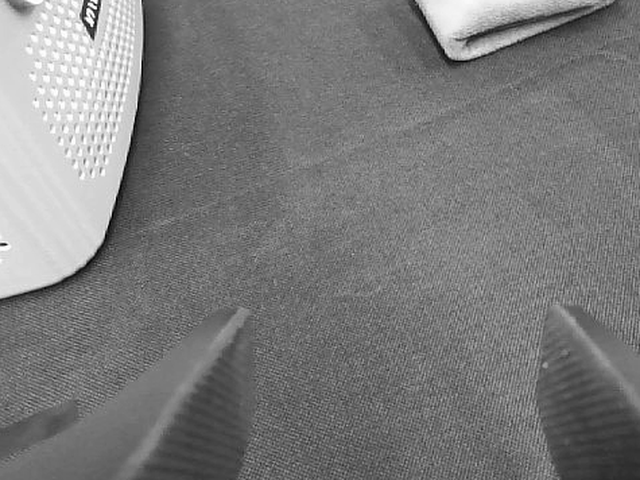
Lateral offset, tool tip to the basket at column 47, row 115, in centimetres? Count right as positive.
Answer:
-19.1
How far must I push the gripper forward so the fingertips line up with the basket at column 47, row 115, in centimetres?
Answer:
26.6
